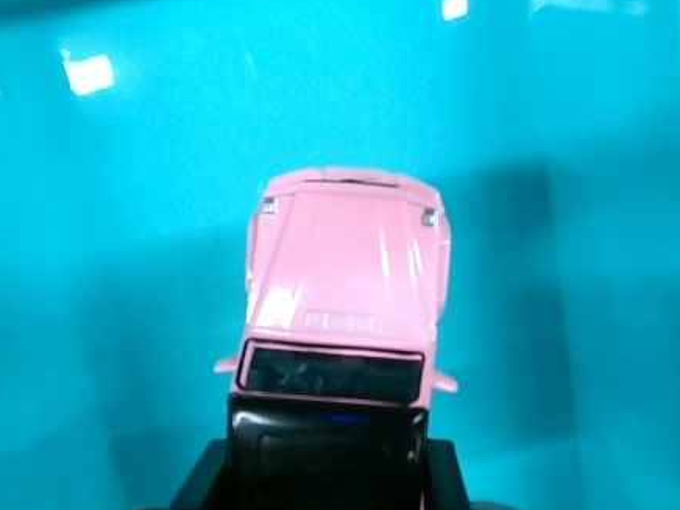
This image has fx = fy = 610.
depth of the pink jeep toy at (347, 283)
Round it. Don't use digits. fourteen centimetres
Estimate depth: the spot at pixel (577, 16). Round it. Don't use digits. twenty-one centimetres
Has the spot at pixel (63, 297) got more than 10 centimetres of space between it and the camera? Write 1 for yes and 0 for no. 1
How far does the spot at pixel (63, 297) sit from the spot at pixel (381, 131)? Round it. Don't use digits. fifteen centimetres
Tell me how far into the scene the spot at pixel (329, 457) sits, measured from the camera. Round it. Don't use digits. thirteen centimetres
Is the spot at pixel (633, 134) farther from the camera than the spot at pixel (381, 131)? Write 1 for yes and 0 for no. 0
